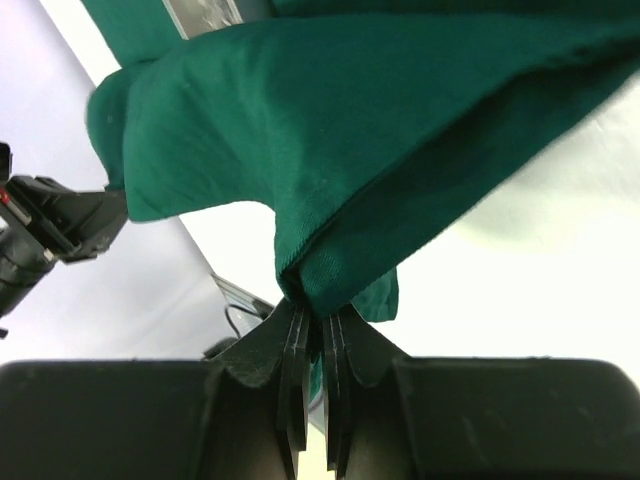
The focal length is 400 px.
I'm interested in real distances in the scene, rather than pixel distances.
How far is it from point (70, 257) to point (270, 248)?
0.23 metres

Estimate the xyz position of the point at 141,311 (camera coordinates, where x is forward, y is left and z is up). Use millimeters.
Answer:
(853, 384, -159)

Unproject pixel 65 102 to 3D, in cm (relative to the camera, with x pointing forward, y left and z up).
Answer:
(70.5, 45.7, 24.7)

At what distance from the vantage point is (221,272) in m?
0.84

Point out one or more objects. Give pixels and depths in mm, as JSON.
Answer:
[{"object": "cloth", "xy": [320, 285], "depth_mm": 111}]

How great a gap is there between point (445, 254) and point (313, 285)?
0.633 feet

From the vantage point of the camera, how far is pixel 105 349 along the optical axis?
819mm

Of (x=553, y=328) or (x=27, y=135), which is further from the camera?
(x=27, y=135)

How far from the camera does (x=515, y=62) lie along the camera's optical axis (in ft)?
0.46

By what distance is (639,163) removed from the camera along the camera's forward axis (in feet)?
0.52

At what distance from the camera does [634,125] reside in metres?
0.15

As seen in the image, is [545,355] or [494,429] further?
[545,355]

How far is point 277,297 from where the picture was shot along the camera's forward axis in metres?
0.65

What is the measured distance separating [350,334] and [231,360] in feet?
0.10

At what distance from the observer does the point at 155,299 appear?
0.87 metres

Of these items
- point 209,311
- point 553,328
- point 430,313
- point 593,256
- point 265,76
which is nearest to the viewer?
point 265,76

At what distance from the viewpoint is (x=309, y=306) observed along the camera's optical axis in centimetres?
11.2
